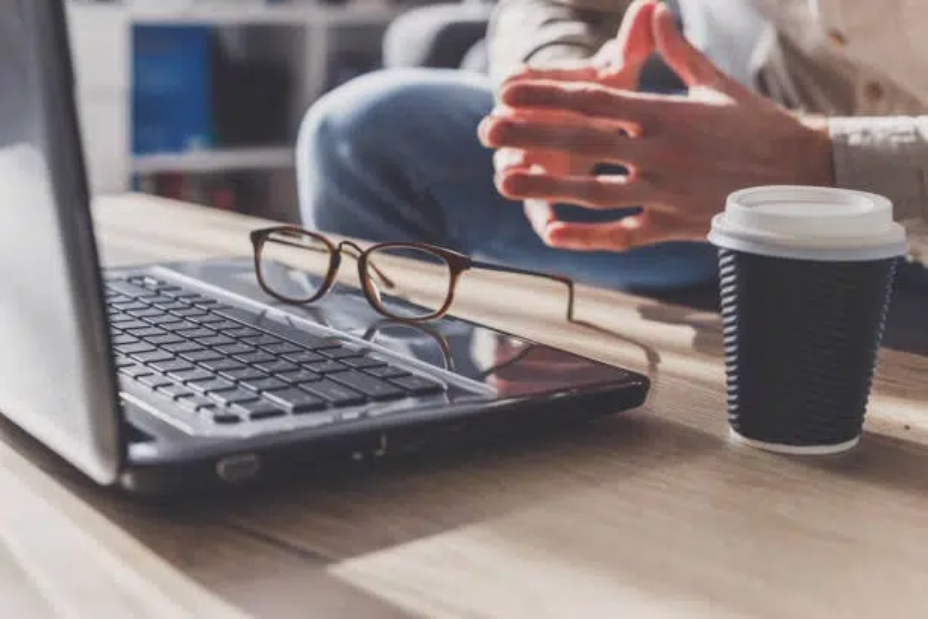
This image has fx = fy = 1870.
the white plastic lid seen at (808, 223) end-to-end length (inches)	3.3
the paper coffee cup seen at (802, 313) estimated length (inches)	4.7
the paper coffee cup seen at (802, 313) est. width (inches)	2.9
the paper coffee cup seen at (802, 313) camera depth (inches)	33.0
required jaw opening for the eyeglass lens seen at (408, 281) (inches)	1.8
